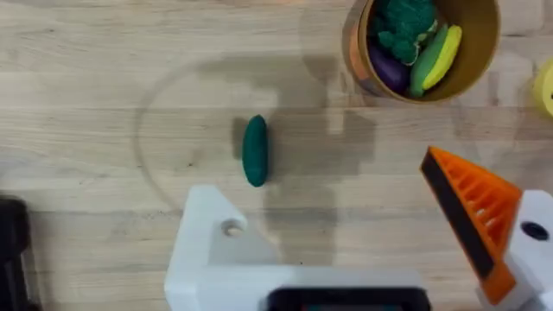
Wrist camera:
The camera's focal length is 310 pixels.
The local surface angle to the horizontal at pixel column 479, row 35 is 80°.
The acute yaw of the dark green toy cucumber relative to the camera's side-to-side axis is 90°.
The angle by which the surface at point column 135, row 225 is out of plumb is 90°.
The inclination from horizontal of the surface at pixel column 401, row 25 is 9°.
